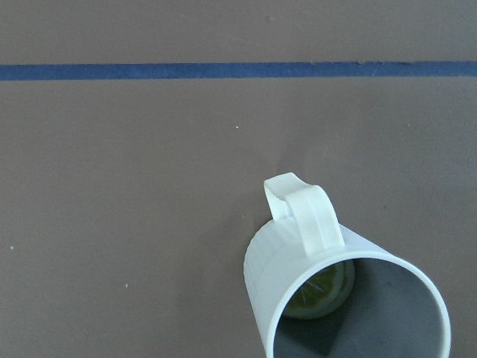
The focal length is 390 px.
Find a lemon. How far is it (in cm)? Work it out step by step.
Position in the image: (326, 290)
Opposite edges: (292, 318), (353, 268)
Size in the image = √((353 − 292)² + (318 − 268)²) = 79 px
Real size ≈ 5.1 cm
Depth = focal length × real size / size in the image = 390 × 5.1 / 79 = 25.2 cm
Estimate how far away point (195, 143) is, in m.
0.257
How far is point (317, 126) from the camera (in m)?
0.260
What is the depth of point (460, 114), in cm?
26.4
